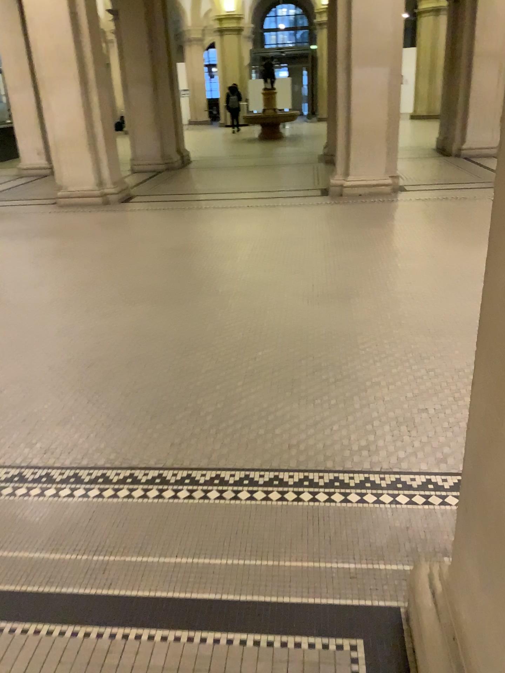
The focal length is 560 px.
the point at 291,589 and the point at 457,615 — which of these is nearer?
the point at 457,615

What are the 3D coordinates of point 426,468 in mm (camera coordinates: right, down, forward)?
(728, 578, 2332)

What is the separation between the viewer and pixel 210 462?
97.0 inches

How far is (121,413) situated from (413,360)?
1683 millimetres

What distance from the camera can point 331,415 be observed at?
9.09ft

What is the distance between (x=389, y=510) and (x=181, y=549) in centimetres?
79

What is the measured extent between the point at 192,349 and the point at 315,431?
1208 mm

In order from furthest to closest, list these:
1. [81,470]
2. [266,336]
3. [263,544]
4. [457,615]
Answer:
1. [266,336]
2. [81,470]
3. [263,544]
4. [457,615]

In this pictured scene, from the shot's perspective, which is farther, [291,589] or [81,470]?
[81,470]

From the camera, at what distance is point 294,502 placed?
2203mm

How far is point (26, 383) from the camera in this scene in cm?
324

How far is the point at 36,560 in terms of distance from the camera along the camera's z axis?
78.1 inches

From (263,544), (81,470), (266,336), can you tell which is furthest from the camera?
(266,336)

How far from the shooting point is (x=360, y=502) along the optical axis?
2.18 m

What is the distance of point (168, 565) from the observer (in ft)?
6.34

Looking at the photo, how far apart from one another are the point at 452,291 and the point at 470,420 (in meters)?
3.07

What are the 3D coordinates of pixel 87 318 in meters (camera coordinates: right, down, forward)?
(-1.23, -0.08, 4.18)

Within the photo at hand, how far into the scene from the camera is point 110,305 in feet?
14.5

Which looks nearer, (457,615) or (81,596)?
(457,615)

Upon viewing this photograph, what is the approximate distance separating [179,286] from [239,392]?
6.17 feet

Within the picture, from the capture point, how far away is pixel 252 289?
453 cm

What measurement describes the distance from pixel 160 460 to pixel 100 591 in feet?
2.37

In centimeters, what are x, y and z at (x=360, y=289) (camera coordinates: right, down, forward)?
(86, -31, 441)
